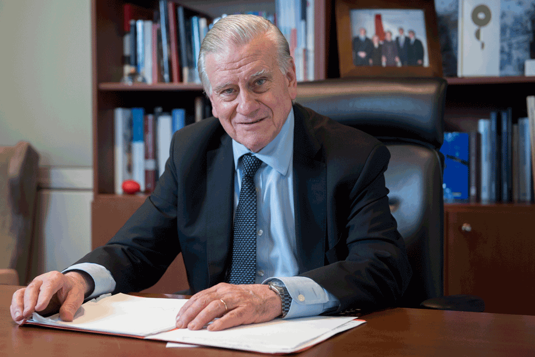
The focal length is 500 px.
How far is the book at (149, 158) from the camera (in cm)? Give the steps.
Opposite edges: (150, 114), (150, 192)
Real size ≈ 35.9 cm
Size in pixels = 192 - 114 = 78 px
Depth = focal length · real size / size in pixels = 500 · 35.9 / 78 = 230.1 cm
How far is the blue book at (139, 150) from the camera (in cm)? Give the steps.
Opposite edges: (139, 108), (140, 190)
Real size ≈ 38.3 cm
Size in pixels = √((140 - 139)² + (190 - 108)²) = 82 px
Depth = focal length · real size / size in pixels = 500 · 38.3 / 82 = 233.5 cm
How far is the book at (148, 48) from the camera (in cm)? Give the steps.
Opposite edges: (148, 20), (148, 83)
Real size ≈ 28.6 cm
Size in pixels = 83 - 20 = 63 px
Depth = focal length · real size / size in pixels = 500 · 28.6 / 63 = 227.0 cm
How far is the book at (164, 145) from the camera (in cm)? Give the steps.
Opposite edges: (161, 113), (161, 174)
Real size ≈ 27.8 cm
Size in pixels = 174 - 113 = 61 px
Depth = focal length · real size / size in pixels = 500 · 27.8 / 61 = 227.9 cm
